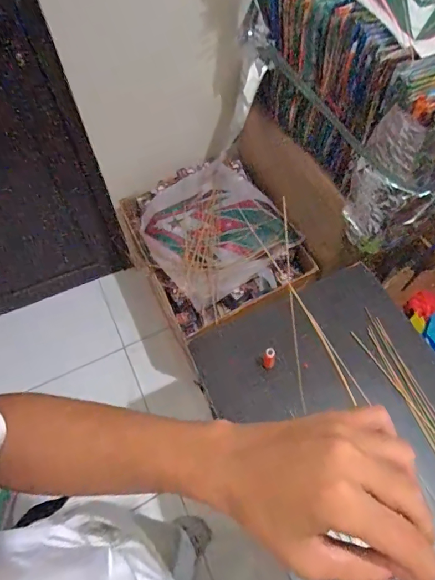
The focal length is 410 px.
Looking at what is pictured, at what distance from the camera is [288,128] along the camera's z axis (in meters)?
1.02

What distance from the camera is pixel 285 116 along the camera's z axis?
3.305ft

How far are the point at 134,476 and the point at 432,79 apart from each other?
71.4 cm

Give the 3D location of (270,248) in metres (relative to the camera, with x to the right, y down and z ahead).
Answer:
(0.154, -0.126, 1.162)

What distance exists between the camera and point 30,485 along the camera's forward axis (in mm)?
366

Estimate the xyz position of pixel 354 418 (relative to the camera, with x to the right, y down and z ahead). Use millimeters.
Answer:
(96, 87, 285)

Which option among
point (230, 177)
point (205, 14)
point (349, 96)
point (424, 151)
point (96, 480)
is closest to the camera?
point (96, 480)

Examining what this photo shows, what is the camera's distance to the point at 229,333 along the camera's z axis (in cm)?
121.0

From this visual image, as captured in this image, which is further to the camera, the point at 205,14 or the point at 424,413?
the point at 205,14

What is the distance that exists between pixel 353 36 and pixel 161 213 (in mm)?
749

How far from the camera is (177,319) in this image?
118.7cm

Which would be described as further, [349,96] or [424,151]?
[349,96]

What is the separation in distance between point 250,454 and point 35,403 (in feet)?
0.64

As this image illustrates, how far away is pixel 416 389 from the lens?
0.70 meters

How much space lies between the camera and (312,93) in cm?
90.6

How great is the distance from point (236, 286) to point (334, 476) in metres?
0.93

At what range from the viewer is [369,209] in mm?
868

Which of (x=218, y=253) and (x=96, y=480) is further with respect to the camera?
(x=218, y=253)

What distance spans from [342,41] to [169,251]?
70.5 cm

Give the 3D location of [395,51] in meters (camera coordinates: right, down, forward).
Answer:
(0.306, -0.412, 0.638)

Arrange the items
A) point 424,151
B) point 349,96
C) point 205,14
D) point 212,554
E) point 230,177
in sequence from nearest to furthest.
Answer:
point 424,151 → point 349,96 → point 205,14 → point 230,177 → point 212,554

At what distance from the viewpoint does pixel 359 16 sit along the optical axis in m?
0.68

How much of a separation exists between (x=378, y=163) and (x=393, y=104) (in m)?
0.14
